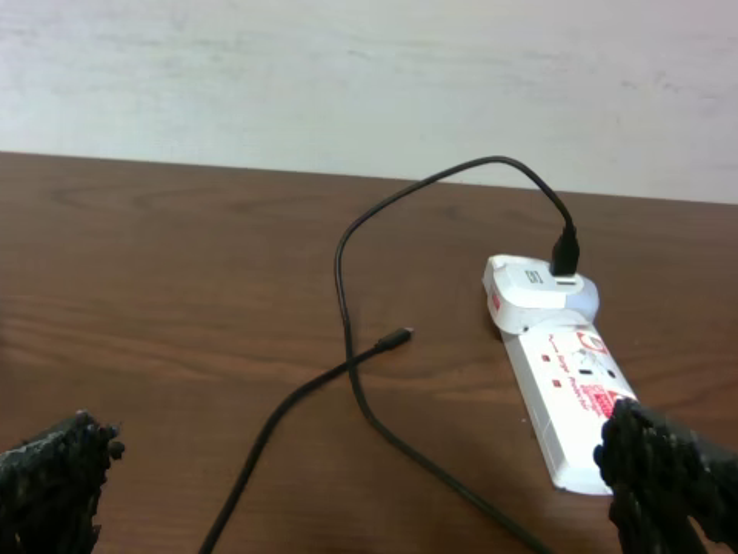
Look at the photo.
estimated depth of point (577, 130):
58.8 cm
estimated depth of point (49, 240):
44.9 cm
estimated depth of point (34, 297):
37.9 cm
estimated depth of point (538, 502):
28.0 cm
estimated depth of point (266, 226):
50.0 cm
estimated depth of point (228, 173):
60.0 cm
